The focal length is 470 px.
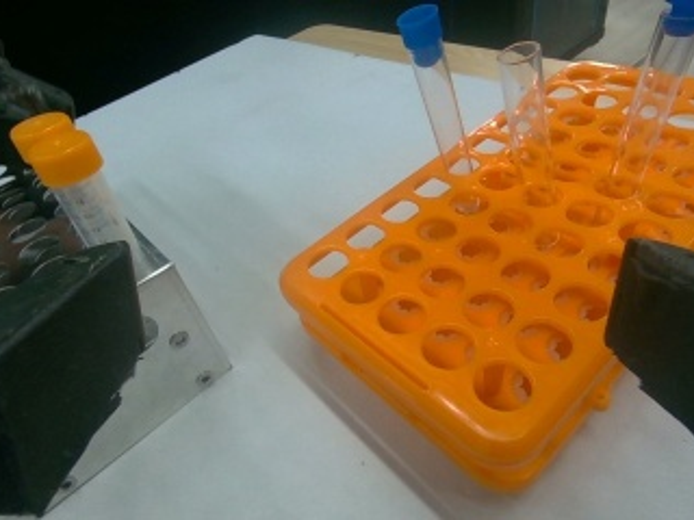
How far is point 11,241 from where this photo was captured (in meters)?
0.223

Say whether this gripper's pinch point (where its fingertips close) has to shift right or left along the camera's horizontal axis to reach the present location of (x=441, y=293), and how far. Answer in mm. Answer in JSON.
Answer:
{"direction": "right", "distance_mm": 30}

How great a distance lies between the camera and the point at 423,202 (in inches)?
8.83

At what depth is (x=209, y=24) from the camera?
2.674 ft

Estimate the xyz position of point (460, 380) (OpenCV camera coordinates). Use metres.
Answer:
(0.037, 0.039, 0.154)

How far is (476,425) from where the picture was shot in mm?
143

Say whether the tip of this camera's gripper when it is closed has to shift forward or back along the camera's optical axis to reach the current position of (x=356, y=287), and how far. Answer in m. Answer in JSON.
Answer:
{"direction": "forward", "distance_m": 0.085}

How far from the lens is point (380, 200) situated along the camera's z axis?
23.2 centimetres

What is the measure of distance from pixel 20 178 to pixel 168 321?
15.4cm

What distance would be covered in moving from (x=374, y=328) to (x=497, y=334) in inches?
1.72

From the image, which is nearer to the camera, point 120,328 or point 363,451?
point 120,328

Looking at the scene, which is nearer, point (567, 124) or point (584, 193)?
point (584, 193)

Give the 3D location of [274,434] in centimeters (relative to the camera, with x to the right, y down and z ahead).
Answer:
(-3.2, 7.6, 20.5)

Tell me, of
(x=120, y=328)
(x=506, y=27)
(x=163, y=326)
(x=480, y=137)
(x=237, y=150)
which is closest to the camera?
(x=120, y=328)

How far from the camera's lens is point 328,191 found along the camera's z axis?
1.095ft

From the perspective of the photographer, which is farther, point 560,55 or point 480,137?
point 560,55

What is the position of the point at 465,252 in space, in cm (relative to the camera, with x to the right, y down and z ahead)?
(5.0, -0.3, 20.1)

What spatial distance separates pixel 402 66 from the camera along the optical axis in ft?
1.530

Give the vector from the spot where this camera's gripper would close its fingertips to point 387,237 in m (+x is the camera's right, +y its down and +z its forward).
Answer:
(0.011, -0.017, 0.099)

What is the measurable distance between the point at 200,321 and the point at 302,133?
239 millimetres

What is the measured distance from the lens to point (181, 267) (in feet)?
0.991

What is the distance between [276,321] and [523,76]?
0.540 ft

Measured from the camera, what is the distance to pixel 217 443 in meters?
0.207

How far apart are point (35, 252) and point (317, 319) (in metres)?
0.134

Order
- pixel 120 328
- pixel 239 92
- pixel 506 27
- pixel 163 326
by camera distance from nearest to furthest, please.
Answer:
pixel 120 328, pixel 163 326, pixel 239 92, pixel 506 27

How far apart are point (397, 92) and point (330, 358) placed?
0.285m

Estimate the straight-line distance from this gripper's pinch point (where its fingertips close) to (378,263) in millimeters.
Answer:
88
